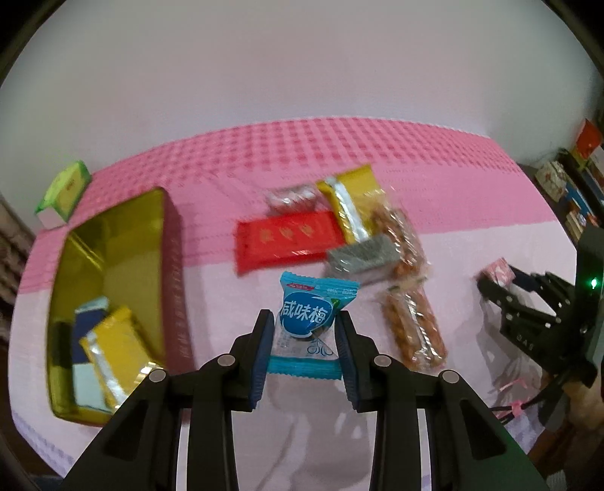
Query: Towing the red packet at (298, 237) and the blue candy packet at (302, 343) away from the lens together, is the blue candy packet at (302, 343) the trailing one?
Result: Yes.
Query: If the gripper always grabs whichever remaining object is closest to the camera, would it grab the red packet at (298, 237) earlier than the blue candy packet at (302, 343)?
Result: No.
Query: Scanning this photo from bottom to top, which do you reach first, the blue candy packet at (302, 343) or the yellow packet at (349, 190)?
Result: The blue candy packet.
